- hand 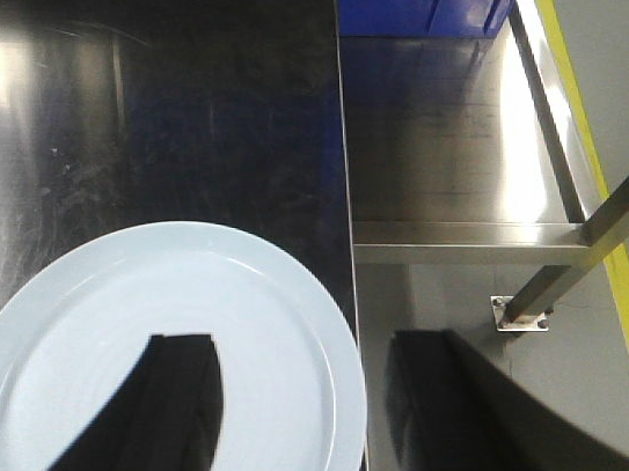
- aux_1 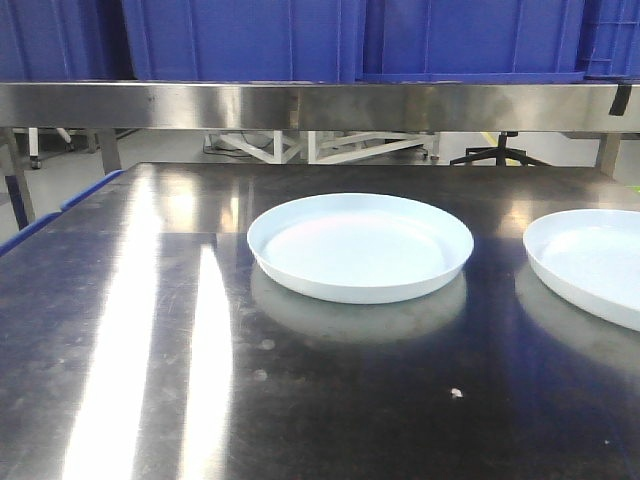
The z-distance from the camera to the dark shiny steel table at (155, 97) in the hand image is 380 mm.
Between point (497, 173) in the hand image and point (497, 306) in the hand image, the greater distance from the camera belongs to point (497, 306) in the hand image.
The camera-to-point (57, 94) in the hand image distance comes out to 376 mm.
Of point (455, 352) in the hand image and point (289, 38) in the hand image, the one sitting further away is point (289, 38) in the hand image.
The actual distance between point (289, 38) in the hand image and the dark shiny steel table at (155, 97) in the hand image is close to 108 mm.
